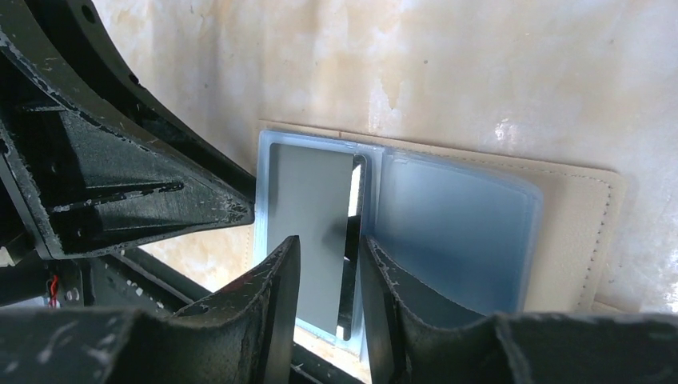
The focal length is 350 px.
Prompt: Where along the depth axis is the point at (488,136), counting from the camera? Tell me briefly.
Response: Maybe 12.1 centimeters.

Prompt: Where along the depth axis is the point at (417,302), counting from the camera? Tell me briefly.
Response: Maybe 7.8 centimeters.

Prompt: Where along the depth axis is the point at (421,83), counting from the camera? Tell me briefly.
Response: Maybe 13.2 centimeters.

Prompt: Where along the depth axis is the point at (368,135), counting from the camera? Tell me briefly.
Response: Maybe 14.8 centimeters.

Prompt: Where along the depth axis is the point at (254,120), counting from the camera? Tell me briefly.
Response: Maybe 18.7 centimeters.

Prompt: Where along the depth axis is the point at (515,136), counting from the camera? Tell me briefly.
Response: Maybe 11.6 centimeters.

Prompt: How far into the scene is the point at (325,22), counting from the camera? Tell me briefly.
Response: 15.3 centimeters, roughly.

Prompt: dist the point at (417,302) to the point at (515,136)? Tell me briefly.
Response: Somewhere around 7.2 centimeters.

